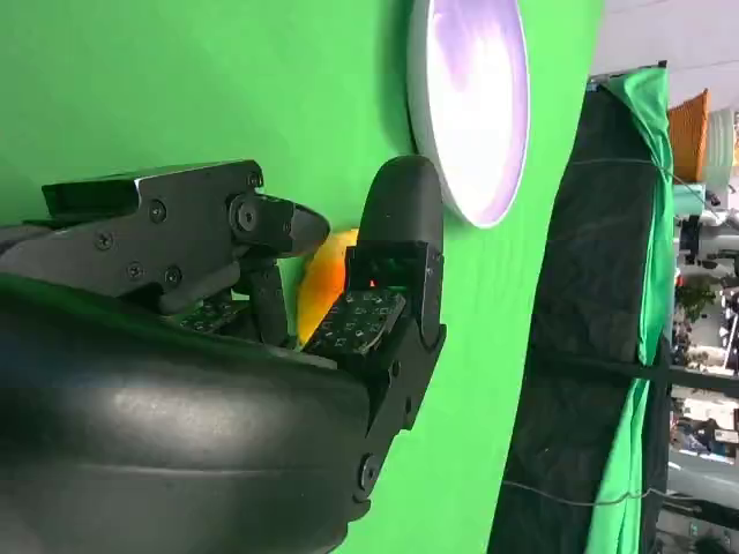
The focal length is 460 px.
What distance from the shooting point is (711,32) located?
5.680ft

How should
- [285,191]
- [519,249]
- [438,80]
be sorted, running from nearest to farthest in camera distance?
[285,191], [438,80], [519,249]

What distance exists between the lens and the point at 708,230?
5.087 ft

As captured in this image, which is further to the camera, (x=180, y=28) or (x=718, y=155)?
(x=718, y=155)

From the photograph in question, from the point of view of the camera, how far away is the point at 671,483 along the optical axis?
3.532ft

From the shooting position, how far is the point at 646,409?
0.709 meters

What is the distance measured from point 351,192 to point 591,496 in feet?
1.901

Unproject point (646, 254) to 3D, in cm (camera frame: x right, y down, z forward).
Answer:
(47.3, -4.7, 76.9)

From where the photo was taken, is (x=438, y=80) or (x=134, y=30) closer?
(x=134, y=30)

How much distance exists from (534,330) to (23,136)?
767mm

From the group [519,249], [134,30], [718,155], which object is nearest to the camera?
[134,30]

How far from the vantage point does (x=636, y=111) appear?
0.921 meters

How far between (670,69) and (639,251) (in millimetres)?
1613

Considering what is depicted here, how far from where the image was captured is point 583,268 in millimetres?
800

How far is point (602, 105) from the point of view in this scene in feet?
3.253

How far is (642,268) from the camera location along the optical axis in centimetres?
75.6

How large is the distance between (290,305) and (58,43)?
4.76 inches

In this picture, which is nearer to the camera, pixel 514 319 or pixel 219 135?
pixel 219 135

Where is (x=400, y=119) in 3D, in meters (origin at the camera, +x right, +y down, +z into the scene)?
(0.017, -0.093, 0.260)

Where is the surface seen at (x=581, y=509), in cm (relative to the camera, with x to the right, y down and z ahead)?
(28.1, 30.3, 59.4)

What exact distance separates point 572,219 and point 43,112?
887 mm

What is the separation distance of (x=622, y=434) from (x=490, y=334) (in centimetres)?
37.0

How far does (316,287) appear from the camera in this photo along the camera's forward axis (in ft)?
0.661
